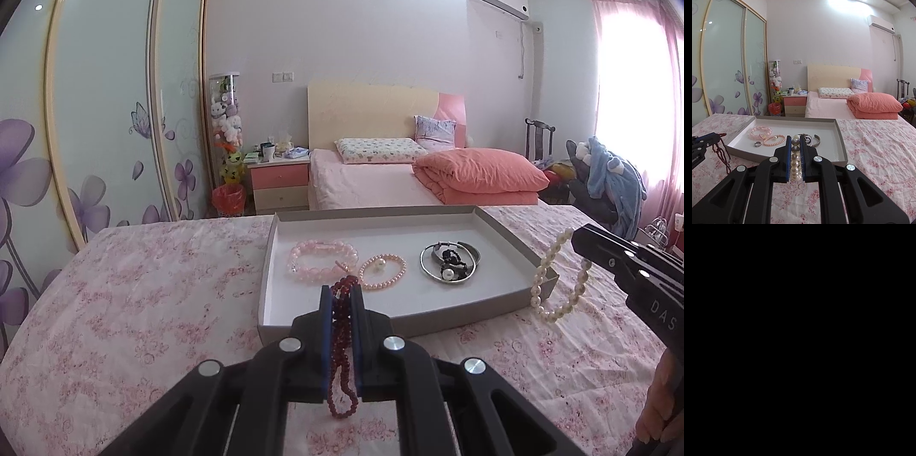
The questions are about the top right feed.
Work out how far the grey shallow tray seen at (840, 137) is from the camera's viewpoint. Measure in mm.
around 288 mm
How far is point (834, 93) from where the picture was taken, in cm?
around 175.6 cm
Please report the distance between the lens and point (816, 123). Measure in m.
around 0.390 m
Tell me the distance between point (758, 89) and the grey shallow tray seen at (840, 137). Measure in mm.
around 1857 mm
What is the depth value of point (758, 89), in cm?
around 180.5 cm
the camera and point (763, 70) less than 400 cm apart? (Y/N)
Y
